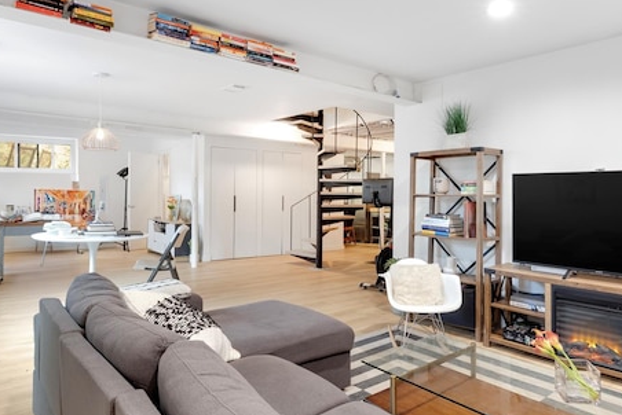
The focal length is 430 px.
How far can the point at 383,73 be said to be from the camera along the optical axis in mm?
4572

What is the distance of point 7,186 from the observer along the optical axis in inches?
340

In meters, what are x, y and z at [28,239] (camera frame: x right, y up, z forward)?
(-5.63, -0.64, 8.99)

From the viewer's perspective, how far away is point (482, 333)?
3691 millimetres

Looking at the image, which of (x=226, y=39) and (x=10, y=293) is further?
(x=10, y=293)

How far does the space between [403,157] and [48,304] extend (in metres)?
3.88

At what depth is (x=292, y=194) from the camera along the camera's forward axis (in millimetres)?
8875

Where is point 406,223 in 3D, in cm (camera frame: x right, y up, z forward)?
(116, -19, 515)

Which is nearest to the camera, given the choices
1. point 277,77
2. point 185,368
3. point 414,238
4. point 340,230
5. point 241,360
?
point 185,368

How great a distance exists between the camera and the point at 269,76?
3953 mm

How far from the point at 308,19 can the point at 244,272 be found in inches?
172

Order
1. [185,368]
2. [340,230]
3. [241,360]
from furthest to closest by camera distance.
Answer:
[340,230] → [241,360] → [185,368]

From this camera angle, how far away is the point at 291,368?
2021 mm

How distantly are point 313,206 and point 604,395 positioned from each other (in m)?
7.36

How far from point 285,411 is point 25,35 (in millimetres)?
3523

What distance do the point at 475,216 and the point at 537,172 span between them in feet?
2.20

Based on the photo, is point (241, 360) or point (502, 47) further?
point (502, 47)

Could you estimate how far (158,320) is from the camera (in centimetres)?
208

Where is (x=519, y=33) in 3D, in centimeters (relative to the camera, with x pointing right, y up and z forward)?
(166, 138, 332)

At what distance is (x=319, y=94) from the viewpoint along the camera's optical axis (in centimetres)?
528

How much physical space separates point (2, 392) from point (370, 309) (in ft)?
10.3

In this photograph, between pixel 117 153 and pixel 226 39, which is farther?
pixel 117 153

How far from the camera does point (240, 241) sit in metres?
8.21
